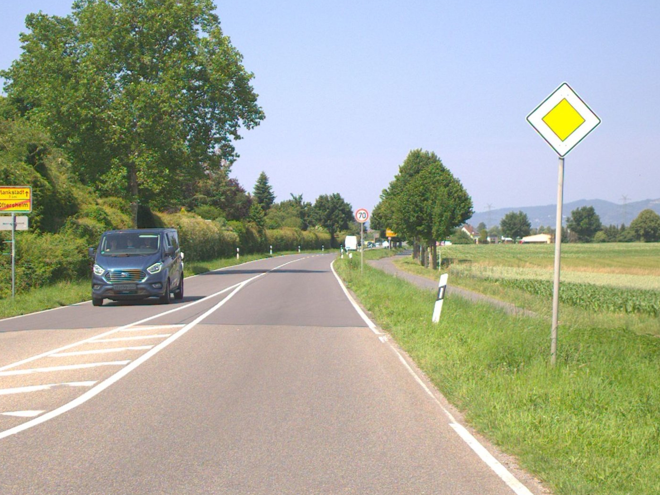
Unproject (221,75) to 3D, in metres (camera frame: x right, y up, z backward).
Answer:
(-5.27, 8.31, -78.92)

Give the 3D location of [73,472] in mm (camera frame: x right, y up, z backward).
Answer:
(-1662, -1445, -10468)

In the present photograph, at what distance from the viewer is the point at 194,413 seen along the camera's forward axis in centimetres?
1432

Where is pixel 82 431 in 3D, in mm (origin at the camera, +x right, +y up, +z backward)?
(-1977, -1460, -12927)

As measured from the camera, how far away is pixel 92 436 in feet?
41.2

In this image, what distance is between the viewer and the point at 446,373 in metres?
18.3

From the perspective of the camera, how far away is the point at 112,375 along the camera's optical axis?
18.1 meters

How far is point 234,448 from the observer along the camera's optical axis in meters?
11.9

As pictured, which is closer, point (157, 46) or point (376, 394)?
point (376, 394)

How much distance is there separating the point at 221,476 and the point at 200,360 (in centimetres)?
1031

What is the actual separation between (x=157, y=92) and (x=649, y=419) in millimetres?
64145

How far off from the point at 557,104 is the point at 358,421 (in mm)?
5170

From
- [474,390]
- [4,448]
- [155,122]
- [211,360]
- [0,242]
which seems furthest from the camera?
[155,122]

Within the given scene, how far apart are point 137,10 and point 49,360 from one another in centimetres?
5769

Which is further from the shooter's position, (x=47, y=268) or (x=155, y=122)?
(x=155, y=122)

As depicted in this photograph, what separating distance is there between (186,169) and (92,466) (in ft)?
220

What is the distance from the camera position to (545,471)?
10601 millimetres

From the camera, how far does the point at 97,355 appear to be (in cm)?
2162

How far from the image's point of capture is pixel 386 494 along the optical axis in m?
9.81

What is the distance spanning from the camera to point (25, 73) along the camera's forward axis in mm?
79250

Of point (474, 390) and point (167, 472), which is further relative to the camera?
point (474, 390)

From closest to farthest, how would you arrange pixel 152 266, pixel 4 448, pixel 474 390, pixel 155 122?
pixel 4 448 → pixel 474 390 → pixel 152 266 → pixel 155 122

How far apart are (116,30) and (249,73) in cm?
679
